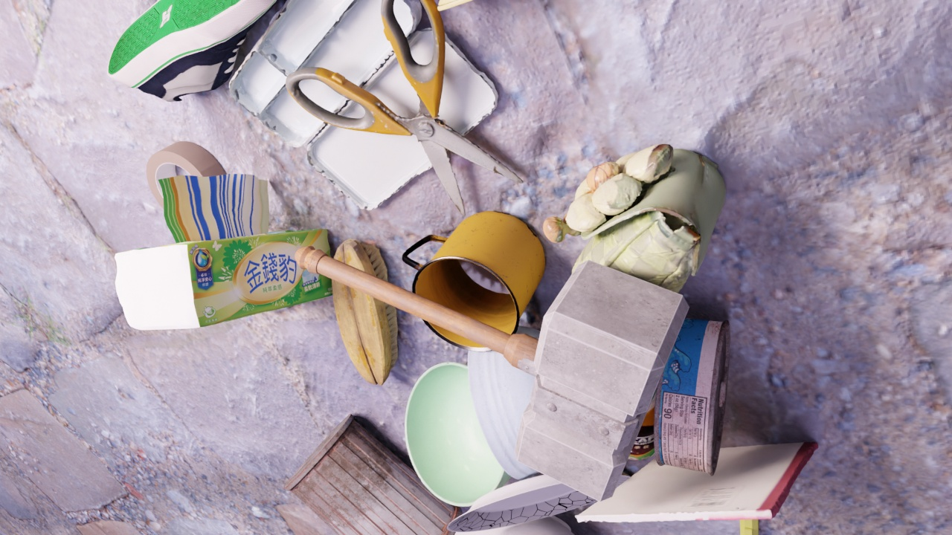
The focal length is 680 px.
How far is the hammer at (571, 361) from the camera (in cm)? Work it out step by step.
Edges: (296, 250), (651, 403)
Real size across the view ≈ 30.8 cm
Apparent size = √((651 - 296)² + (403 - 250)²) = 387 px
Distance = focal length · real size / apparent size = 680 · 30.8 / 387 = 54.1 cm
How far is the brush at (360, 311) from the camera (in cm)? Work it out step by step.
Edges: (347, 239), (381, 384)
Real size across the view ≈ 16.6 cm
Apparent size = √((381 - 347)² + (384 - 239)²) = 149 px
Distance = focal length · real size / apparent size = 680 · 16.6 / 149 = 75.8 cm
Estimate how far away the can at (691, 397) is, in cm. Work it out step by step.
Edges: (698, 319), (683, 468)
Real size across the view ≈ 12.8 cm
Apparent size = √((698 - 683)² + (468 - 319)²) = 150 px
Distance = focal length · real size / apparent size = 680 · 12.8 / 150 = 58.0 cm
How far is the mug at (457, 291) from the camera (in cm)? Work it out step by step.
Edges: (412, 291), (535, 233)
Real size across the view ≈ 12.7 cm
Apparent size = √((535 - 412)² + (291 - 233)²) = 136 px
Distance = focal length · real size / apparent size = 680 · 12.7 / 136 = 63.5 cm
